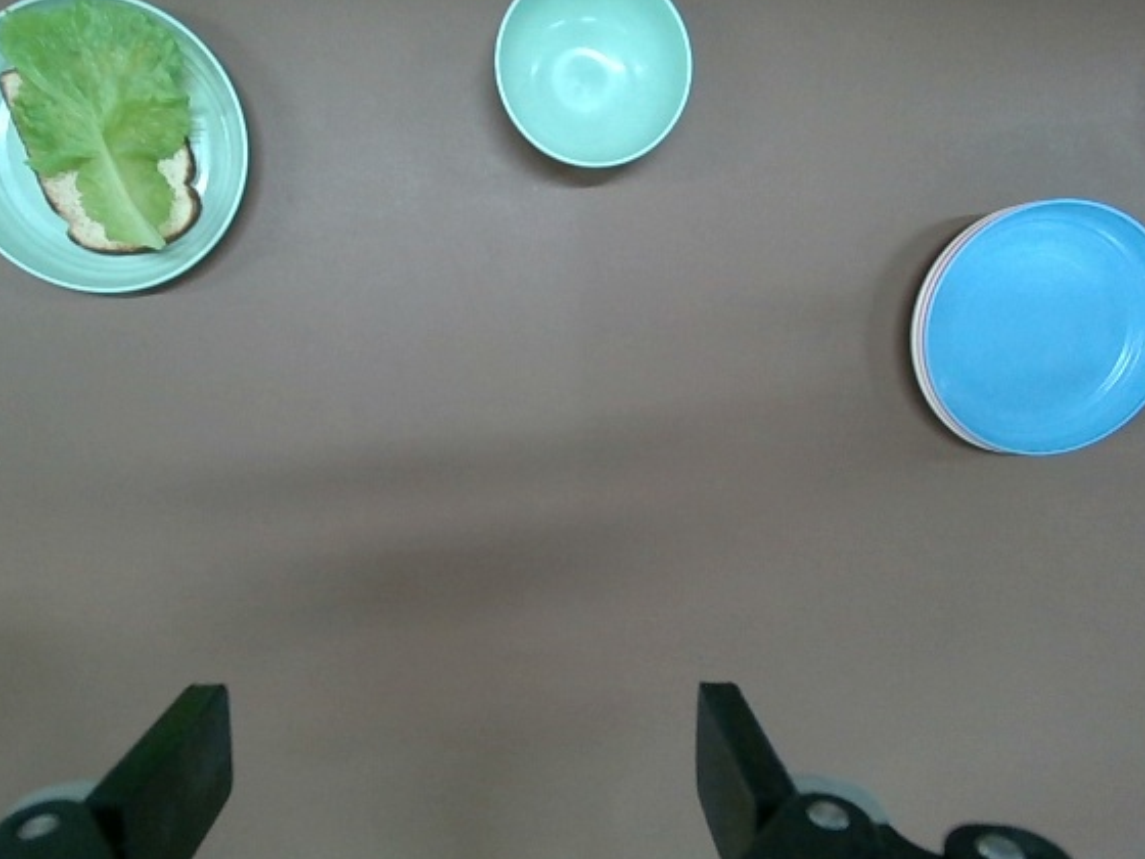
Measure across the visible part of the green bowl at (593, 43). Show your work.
Actual span ≈ 13.6 cm
Edge pixels: (495, 63), (692, 63)
Apparent span = 692 − 495 = 197 px
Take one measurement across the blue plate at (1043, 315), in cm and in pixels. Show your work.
Actual span ≈ 19.7 cm
Edge pixels: (1041, 201), (1041, 453)
Apparent span = 453 − 201 = 252 px
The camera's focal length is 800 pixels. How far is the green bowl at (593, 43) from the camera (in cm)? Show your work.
Distance = focal length × actual span / apparent span = 800 × 13.6 / 197 = 55.2 cm
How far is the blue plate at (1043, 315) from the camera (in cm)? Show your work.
Distance = focal length × actual span / apparent span = 800 × 19.7 / 252 = 62.5 cm
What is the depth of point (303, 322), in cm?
58.6
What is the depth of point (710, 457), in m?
0.629
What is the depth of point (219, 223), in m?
0.557
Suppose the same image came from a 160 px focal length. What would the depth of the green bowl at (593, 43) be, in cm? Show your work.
Distance = focal length × actual span / apparent span = 160 × 13.6 / 197 = 11.0 cm
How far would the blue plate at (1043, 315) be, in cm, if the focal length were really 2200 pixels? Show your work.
Distance = focal length × actual span / apparent span = 2200 × 19.7 / 252 = 172.0 cm
